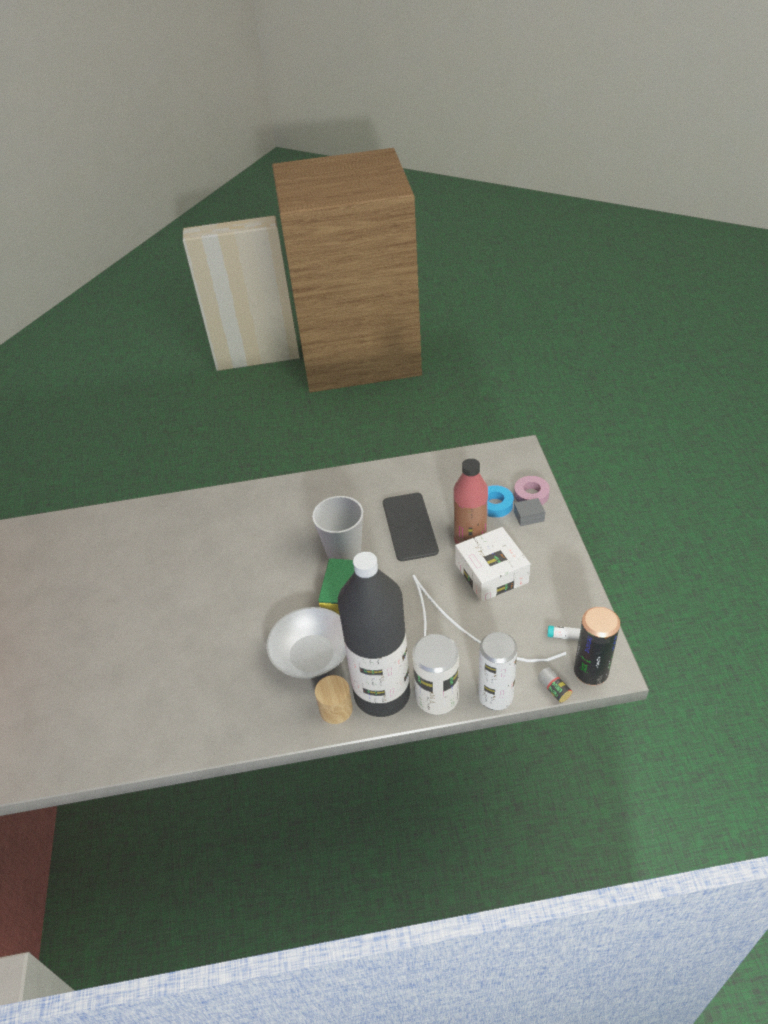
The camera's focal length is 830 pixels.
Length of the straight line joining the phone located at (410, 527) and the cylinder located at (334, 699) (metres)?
About 0.40 metres apart.
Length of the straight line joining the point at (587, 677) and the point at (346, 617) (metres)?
About 0.40 metres apart.
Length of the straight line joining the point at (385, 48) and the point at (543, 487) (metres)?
About 3.17 metres apart.
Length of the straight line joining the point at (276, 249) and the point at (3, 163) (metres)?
About 1.19 metres apart.
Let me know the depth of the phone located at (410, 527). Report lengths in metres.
Around 1.51 metres.
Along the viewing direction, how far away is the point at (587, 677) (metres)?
Somewhere near 1.25 metres.
